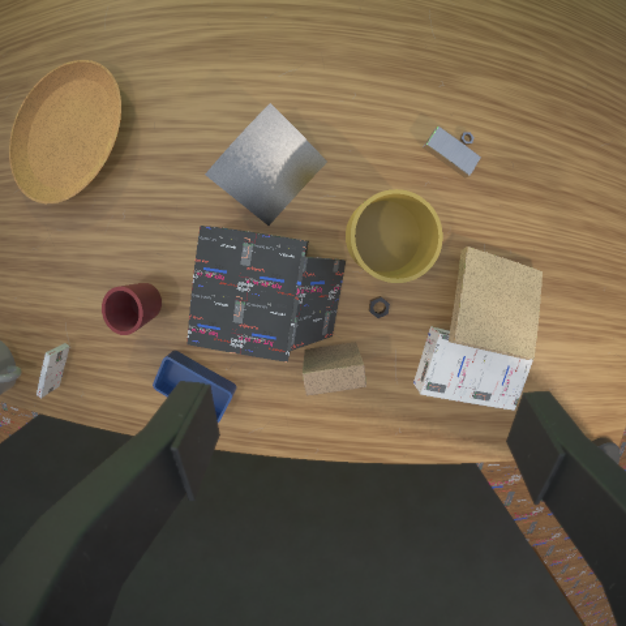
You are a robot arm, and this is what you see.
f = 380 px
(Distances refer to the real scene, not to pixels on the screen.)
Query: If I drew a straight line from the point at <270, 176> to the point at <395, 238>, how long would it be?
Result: 14 cm
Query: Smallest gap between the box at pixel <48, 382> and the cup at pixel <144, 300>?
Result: 10 cm
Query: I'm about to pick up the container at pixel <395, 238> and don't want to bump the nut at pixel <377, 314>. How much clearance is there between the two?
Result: 2 cm
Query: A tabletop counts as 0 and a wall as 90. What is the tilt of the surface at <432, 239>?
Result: 89°
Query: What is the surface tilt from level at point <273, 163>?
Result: 33°
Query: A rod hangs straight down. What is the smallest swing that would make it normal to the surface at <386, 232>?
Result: 0°
